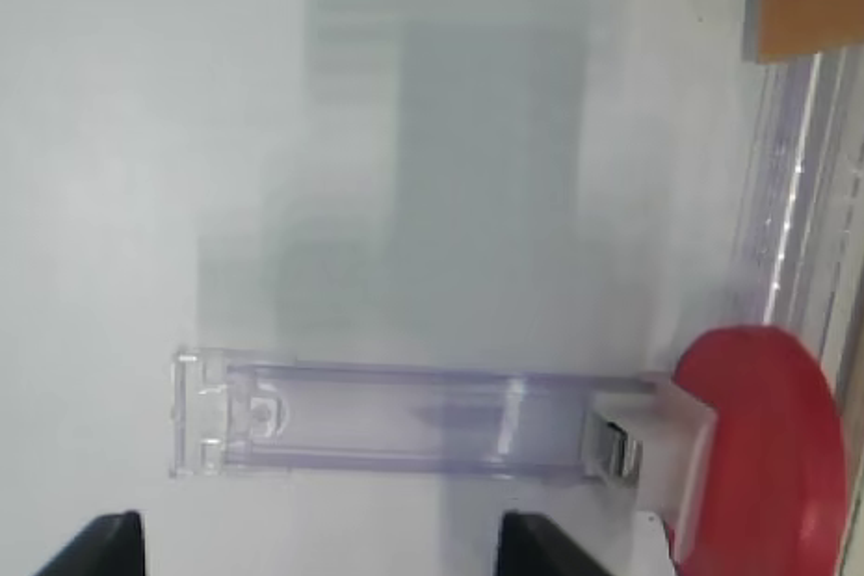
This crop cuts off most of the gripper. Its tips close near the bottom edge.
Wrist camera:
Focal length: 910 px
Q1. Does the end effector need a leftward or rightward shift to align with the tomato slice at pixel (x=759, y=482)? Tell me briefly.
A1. Right, no doubt.

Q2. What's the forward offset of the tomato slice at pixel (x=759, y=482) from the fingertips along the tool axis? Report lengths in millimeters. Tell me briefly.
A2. Estimated 88 mm.

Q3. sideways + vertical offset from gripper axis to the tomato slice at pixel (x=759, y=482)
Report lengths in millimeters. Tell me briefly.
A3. Move 106 mm right and 41 mm down.

